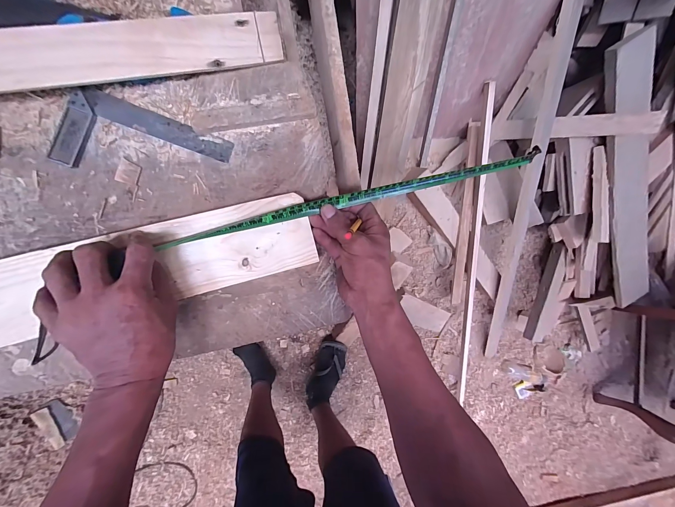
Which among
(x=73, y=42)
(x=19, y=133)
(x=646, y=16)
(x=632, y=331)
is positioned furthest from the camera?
(x=632, y=331)

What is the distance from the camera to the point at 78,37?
11.72 inches

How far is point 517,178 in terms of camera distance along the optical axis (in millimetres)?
941

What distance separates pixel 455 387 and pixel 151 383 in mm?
1223

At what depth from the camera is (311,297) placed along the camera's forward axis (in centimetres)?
40.2

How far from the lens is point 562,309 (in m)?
1.138

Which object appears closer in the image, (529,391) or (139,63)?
(139,63)

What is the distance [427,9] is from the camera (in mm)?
562

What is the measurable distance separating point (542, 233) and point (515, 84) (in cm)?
57.8

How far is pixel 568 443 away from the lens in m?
1.256

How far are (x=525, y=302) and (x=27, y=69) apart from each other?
4.806ft

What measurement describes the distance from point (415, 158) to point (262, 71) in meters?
0.649

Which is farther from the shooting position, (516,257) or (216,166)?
(516,257)

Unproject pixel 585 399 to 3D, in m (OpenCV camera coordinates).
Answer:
(1.110, 0.654, 1.274)

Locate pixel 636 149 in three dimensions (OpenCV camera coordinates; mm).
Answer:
(955, -332, 908)

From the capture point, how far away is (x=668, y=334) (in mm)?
1348

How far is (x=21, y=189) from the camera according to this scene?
1.120 ft

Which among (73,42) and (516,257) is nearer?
(73,42)

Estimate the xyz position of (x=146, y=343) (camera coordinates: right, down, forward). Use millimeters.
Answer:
(-187, 88, 278)

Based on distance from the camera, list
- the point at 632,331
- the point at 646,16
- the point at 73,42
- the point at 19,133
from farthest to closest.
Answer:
the point at 632,331 > the point at 646,16 > the point at 19,133 > the point at 73,42

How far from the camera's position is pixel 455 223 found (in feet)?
3.014

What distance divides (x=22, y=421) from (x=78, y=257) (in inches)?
42.34

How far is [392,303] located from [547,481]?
155.5 cm
